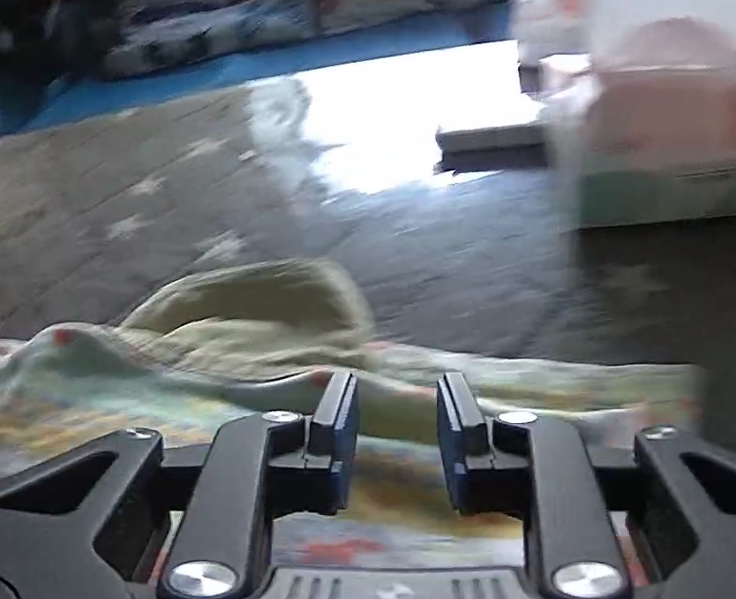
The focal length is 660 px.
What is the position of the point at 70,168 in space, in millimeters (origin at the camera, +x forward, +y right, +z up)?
(427, -214, 89)

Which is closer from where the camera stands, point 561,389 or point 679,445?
point 679,445

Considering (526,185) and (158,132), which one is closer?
(526,185)

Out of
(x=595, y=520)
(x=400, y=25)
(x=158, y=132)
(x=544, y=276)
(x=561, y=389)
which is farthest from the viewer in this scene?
(x=400, y=25)

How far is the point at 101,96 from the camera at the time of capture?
147.9 centimetres

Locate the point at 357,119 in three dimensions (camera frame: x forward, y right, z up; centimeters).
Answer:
(39.8, -0.7, 11.1)

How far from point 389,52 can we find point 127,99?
2.063ft

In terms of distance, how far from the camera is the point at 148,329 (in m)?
0.254

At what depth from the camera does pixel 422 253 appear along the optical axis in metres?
0.285

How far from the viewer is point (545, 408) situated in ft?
0.687

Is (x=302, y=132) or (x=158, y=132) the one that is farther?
(x=158, y=132)

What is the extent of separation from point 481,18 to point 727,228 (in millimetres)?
1385

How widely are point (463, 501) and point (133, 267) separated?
262mm

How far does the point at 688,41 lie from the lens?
24.9 cm

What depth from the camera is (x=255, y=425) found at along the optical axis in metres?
0.095

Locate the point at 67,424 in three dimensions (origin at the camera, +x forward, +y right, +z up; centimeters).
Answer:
(20.3, -10.1, -4.4)

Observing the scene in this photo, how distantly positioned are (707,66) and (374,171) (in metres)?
0.179

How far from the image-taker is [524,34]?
1.337 feet

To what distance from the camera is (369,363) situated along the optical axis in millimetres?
224

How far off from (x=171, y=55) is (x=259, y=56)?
0.249 metres

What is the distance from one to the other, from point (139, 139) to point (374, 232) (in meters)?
0.230

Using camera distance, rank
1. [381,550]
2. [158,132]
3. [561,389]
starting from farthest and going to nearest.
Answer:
1. [158,132]
2. [561,389]
3. [381,550]

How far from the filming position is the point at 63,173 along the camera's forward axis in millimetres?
423
